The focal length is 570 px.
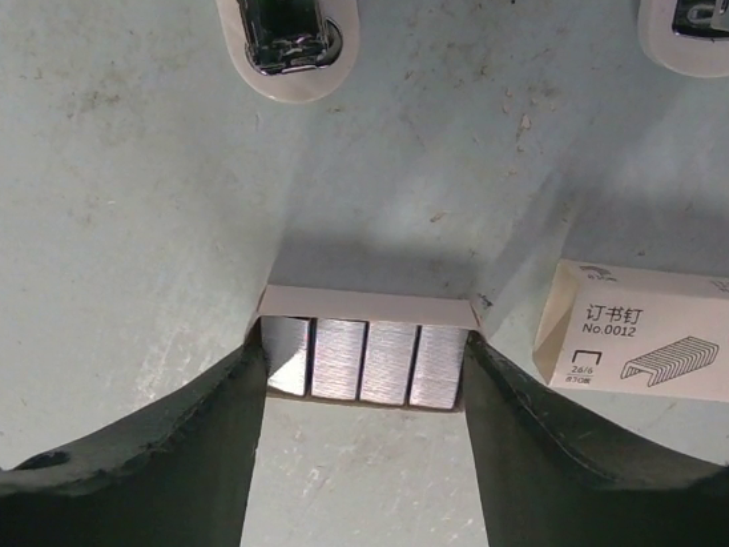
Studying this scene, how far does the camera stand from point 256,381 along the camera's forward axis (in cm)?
13.5

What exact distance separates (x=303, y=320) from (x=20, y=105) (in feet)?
0.27

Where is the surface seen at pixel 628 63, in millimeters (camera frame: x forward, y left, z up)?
(126, -58, 46)

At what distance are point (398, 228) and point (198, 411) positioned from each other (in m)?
0.07

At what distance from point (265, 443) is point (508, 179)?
107 millimetres

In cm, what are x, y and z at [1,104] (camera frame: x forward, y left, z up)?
(12.9, 8.2, 3.8)

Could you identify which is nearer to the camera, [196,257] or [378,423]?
[196,257]

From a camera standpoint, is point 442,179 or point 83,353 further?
point 83,353

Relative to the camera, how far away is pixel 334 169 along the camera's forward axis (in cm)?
13.7

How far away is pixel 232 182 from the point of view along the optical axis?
13.8 centimetres

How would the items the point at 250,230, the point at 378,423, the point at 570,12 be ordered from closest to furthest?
the point at 570,12 → the point at 250,230 → the point at 378,423

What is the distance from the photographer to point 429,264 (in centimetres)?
14.8

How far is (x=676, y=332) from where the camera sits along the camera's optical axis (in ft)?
0.45

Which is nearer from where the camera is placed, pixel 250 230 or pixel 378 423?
pixel 250 230

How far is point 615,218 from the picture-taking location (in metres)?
0.14

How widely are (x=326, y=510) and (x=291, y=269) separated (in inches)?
3.60

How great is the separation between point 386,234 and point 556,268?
0.149 ft

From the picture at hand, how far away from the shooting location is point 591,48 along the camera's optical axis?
124 mm

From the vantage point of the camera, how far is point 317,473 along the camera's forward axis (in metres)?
0.18

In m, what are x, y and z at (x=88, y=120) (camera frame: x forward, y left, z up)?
(0.131, 0.063, 0.035)

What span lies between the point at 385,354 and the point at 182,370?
0.204ft

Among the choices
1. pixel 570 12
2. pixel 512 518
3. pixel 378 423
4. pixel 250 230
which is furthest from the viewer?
pixel 378 423

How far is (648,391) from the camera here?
14.6 cm
